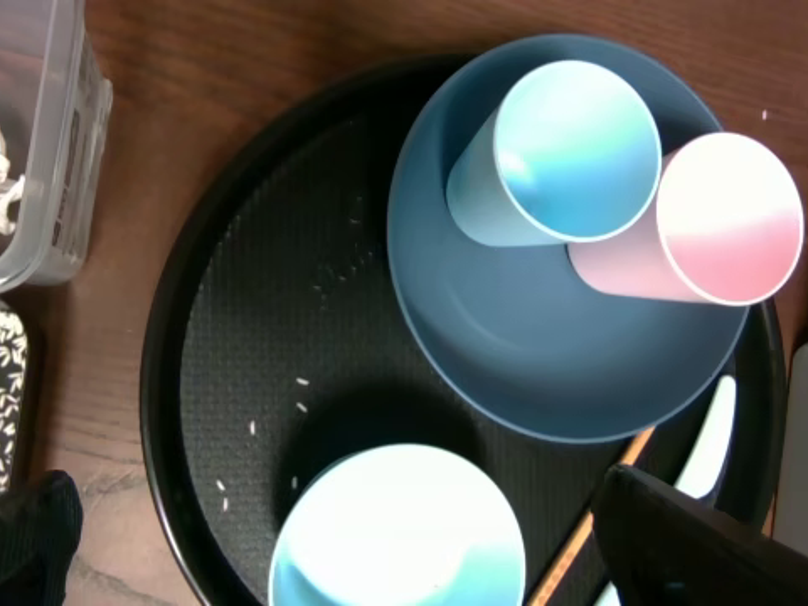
The alignment correction needed for the light-blue cup at 554,177 in the end effector's frame is 10.9 cm to the right and 0.8 cm up.
Measured along the approach axis, the fingertips are short of the round black tray at 276,313 by 18.3 cm.
Along the gripper's pointing direction, the light-blue cup at 554,177 lies ahead of the fingertips by 20.6 cm.
In the gripper's forward direction, the gap from the tips to the pink cup at 707,251 measures 16.1 cm.
The along-axis distance from the fingertips to the dark-blue plate at 579,362 works out to 18.9 cm.
The lateral correction needed for the dark-blue plate at 579,362 is to the right.
